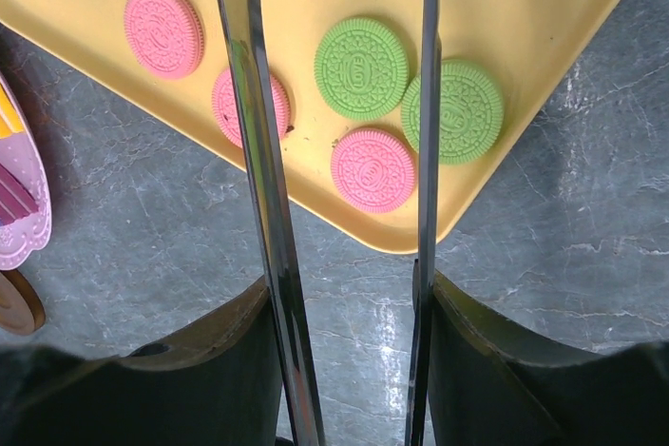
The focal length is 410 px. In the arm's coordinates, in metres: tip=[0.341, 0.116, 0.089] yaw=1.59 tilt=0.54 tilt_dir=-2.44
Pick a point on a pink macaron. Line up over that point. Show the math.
Pink macaron: at (372, 161)
Going straight down, the gripper lands at: (400, 200)
Gap right in the image ≈ -0.015 m
Gap up in the image ≈ 0.019 m
Image right, in the arm's axes = (cos(yaw), sin(yaw)) = (cos(1.59), sin(1.59)) = (-0.019, 1.000)
Image up, in the arm's axes = (-sin(yaw), cos(yaw)) = (-1.000, -0.019)
Move = gap right * image right + gap up * image up = -0.015 * (-0.019, 1.000) + 0.019 * (-1.000, -0.019) = (-0.019, -0.015) m
New position = tip + move = (0.341, 0.116) + (-0.019, -0.015) = (0.322, 0.101) m
Length of the move = sqrt((-0.019)^2 + (-0.015)^2) = 0.024 m
Lined up already (within 0.02 m)? 0.024 >= 0.02, so no
